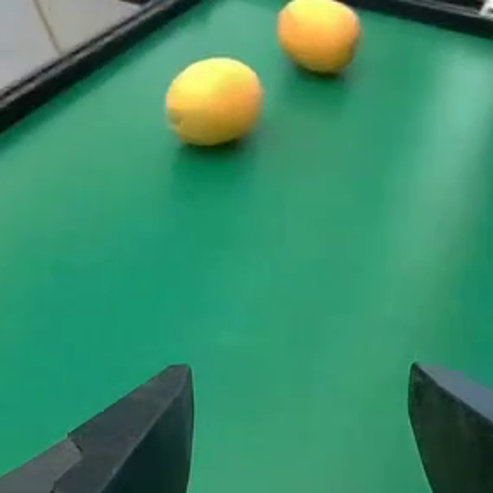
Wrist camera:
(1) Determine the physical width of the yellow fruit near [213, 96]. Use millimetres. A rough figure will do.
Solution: Approx. 67 mm.
